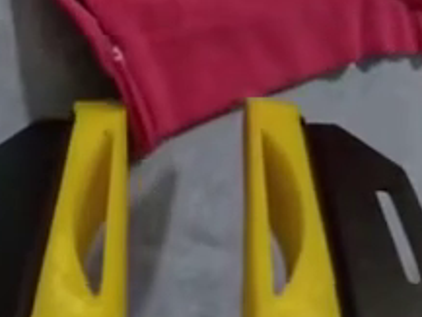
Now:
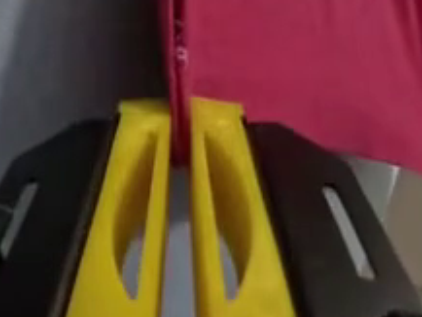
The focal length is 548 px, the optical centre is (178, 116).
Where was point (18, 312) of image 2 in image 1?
on the gripper
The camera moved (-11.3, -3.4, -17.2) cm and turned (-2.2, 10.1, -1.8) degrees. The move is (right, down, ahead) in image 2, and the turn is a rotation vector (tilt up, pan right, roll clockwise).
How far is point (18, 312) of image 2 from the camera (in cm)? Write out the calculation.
Same point in image 1: it moves with the camera, so can't triangulate
Estimated depth ~ 7.5 cm
